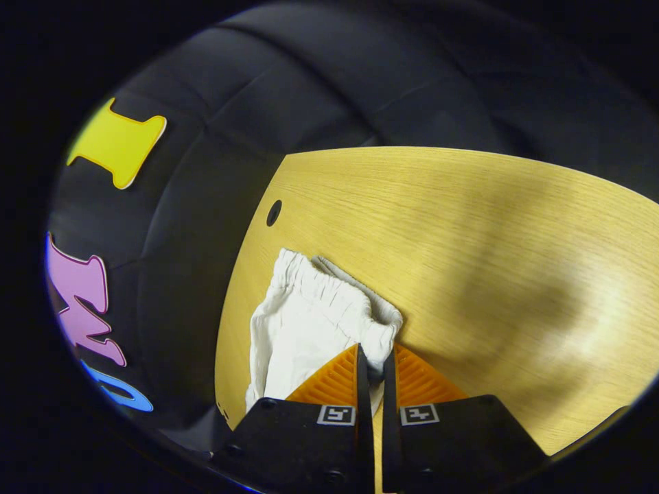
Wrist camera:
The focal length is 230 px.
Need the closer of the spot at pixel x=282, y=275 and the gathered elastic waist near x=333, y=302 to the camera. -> Should be the gathered elastic waist near x=333, y=302.
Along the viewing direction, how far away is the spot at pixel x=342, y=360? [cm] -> 11.0cm or so.
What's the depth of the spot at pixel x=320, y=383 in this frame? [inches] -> The spot at pixel x=320, y=383 sits about 3.5in away.
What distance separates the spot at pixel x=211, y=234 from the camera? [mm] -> Depth: 483mm.
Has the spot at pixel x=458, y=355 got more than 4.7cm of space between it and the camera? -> Yes.
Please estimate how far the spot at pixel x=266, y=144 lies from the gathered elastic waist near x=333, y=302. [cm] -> About 49.0cm, straight-line.
